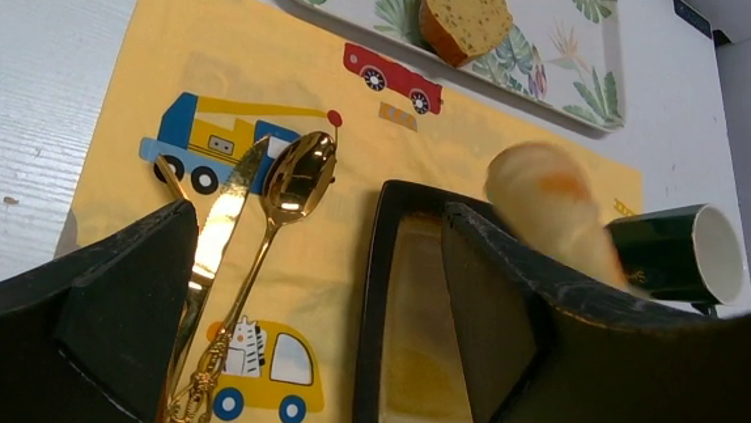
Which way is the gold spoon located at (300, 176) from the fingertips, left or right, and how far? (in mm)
18 mm left

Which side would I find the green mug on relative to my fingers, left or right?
right

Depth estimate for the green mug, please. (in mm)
416 mm

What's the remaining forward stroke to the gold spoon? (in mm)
119 mm

